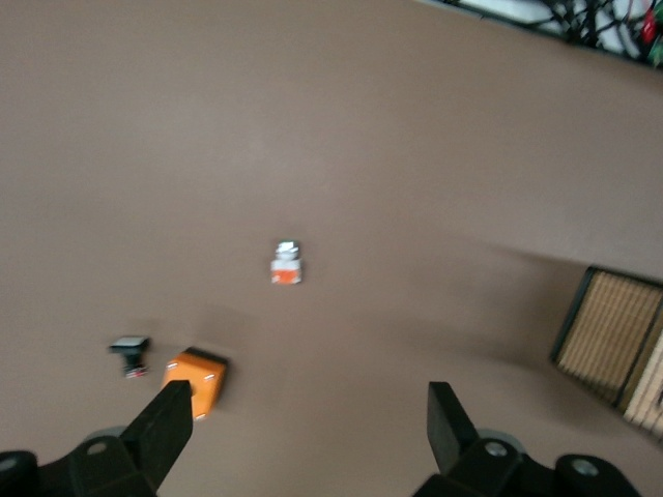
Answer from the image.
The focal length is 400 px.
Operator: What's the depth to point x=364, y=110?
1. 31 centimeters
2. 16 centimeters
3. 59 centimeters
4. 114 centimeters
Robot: 3. 59 centimeters
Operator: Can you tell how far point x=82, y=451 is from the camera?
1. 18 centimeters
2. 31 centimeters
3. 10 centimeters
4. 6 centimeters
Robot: 3. 10 centimeters
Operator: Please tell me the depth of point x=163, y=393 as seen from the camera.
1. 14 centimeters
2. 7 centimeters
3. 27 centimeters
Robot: 1. 14 centimeters
